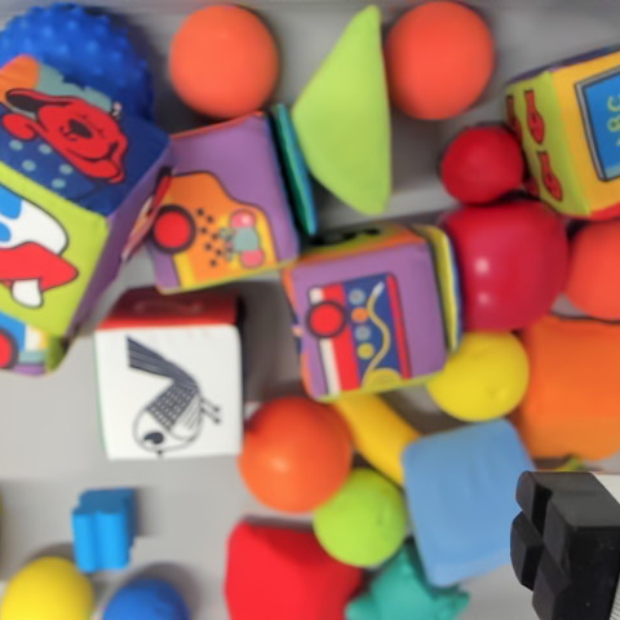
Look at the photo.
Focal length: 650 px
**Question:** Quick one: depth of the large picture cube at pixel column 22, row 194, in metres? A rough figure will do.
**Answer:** 0.25 m.

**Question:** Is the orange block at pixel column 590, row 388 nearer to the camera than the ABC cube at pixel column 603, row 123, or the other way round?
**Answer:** The ABC cube.

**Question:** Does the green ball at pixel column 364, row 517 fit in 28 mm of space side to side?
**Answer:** No.

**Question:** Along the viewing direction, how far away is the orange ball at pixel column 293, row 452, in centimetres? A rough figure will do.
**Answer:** 39 cm.

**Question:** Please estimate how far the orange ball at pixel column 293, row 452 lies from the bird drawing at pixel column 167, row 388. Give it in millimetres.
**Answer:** 86 mm.

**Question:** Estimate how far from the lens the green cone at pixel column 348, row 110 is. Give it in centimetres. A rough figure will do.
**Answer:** 33 cm.

